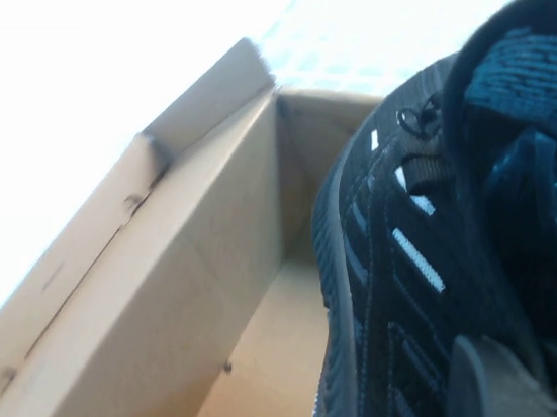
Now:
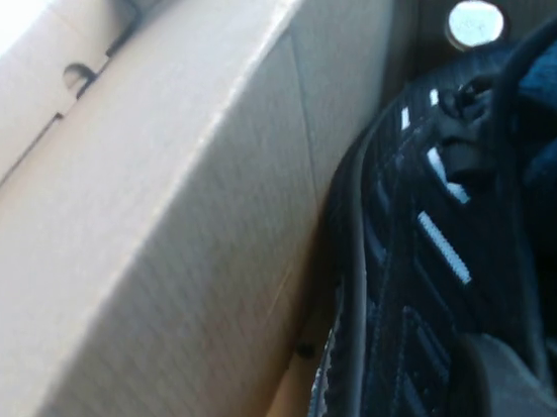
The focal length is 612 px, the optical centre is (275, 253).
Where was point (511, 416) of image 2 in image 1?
on the gripper
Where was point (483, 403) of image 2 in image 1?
on the gripper
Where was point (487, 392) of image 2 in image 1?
on the gripper
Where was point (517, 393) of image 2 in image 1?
on the gripper
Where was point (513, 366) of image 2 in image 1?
on the gripper
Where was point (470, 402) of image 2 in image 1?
on the gripper
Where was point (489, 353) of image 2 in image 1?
on the gripper
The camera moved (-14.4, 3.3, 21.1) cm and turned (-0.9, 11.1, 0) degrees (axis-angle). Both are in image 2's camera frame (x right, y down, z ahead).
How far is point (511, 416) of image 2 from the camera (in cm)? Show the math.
In image 1: it moves with the camera, so can't triangulate
Depth: about 7.9 cm
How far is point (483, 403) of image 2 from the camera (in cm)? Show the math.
In image 1: it moves with the camera, so can't triangulate
Depth: about 8.3 cm
